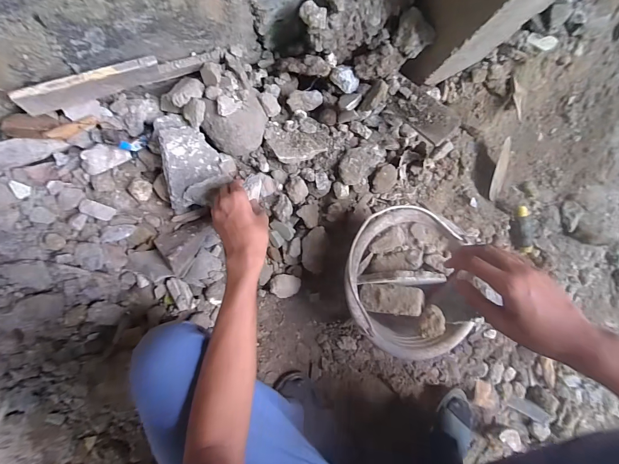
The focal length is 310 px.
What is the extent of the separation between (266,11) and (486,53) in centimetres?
40.1

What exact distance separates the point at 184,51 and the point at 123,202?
26.5 cm

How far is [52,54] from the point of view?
1.254 ft

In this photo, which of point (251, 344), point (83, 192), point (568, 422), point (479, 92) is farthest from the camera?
point (568, 422)

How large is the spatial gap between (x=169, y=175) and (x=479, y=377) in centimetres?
75.3

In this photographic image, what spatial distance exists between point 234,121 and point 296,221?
217mm

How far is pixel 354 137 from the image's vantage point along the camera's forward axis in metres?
0.593

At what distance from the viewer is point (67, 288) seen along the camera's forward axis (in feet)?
1.658

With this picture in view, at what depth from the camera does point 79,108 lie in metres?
0.457

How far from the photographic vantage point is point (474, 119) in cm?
62.9

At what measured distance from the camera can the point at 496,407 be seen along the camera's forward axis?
0.705 meters

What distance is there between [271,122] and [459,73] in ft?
1.245

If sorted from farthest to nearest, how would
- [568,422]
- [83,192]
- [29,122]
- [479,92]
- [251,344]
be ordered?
[568,422]
[479,92]
[83,192]
[29,122]
[251,344]

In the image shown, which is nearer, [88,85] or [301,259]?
[88,85]

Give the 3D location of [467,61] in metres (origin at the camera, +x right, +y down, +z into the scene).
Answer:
(0.290, -0.314, 0.568)

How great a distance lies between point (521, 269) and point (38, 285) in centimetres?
65.9

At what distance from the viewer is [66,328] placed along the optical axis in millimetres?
508

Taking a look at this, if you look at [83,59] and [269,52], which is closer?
[83,59]

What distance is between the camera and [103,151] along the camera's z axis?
19.53 inches

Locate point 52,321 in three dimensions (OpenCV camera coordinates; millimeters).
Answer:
(-409, 143, 493)

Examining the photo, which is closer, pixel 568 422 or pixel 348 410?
pixel 348 410

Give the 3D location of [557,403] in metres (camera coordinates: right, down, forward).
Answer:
(0.552, 0.382, 0.691)

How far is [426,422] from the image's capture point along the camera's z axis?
0.644 m
